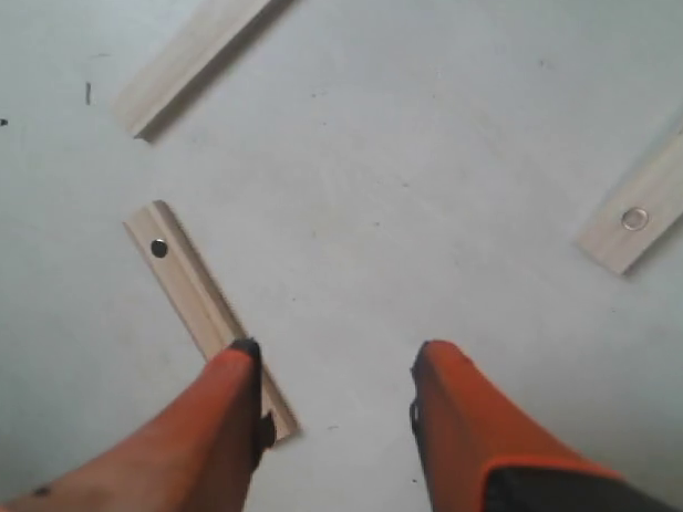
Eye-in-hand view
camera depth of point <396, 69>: 19.2 centimeters
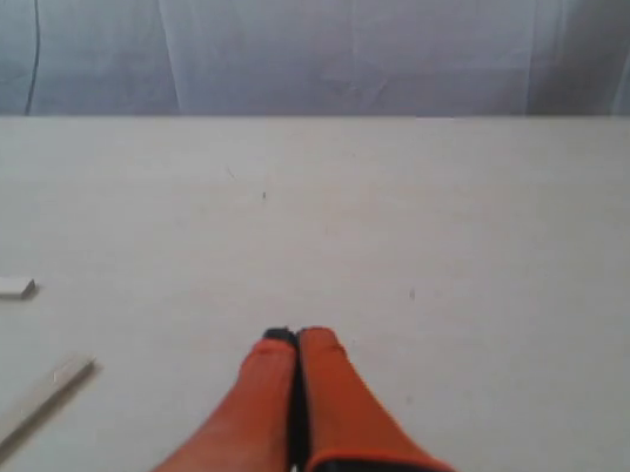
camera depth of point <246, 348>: 37.9 centimeters
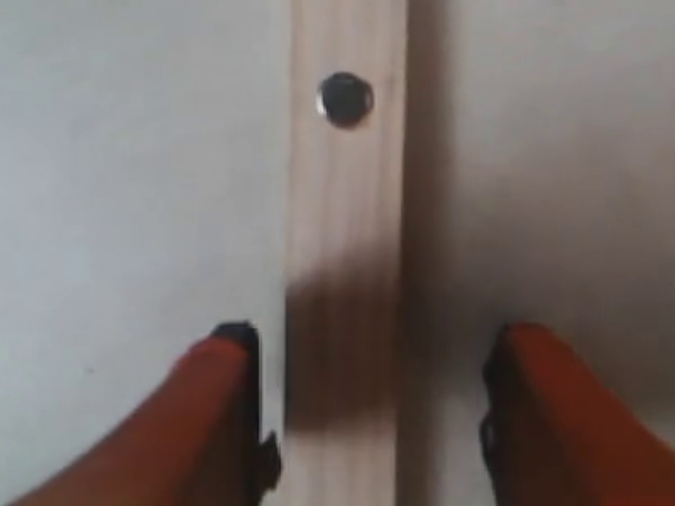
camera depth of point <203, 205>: 13.4 centimeters
